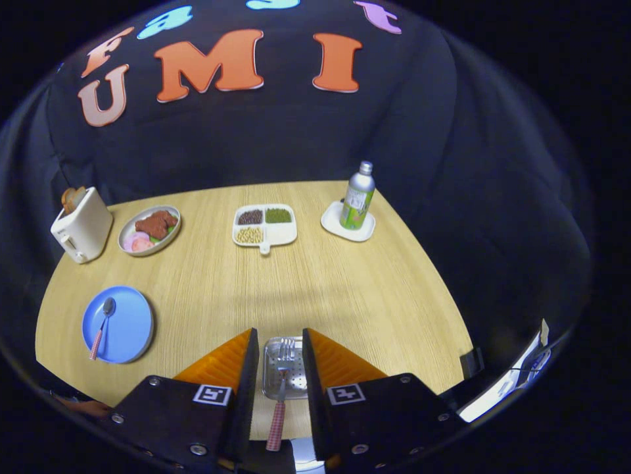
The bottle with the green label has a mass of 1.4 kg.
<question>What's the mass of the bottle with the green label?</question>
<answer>The bottle with the green label has a mass of 1.4 kg.</answer>
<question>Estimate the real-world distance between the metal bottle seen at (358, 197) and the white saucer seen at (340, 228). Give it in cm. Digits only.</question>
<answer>10.5</answer>
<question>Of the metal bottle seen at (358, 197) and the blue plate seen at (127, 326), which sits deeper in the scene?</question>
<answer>metal bottle</answer>
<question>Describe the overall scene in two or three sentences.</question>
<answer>A two-fingered gripper reaches over a light wood table set with a toaster, several dishes of food or play food, cutlery and a bottle. A dark cloth hangs behind the table, with large colorful letters on it. The view is wide-angle, with dark curved edges.</answer>
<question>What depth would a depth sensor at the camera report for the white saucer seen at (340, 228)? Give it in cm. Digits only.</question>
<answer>54.7</answer>
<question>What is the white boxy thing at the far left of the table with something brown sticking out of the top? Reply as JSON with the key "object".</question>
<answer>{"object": "toaster"}</answer>
